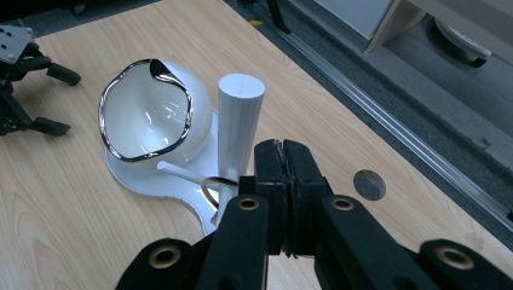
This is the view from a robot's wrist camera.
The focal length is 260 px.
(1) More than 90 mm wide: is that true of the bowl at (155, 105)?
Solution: Yes.
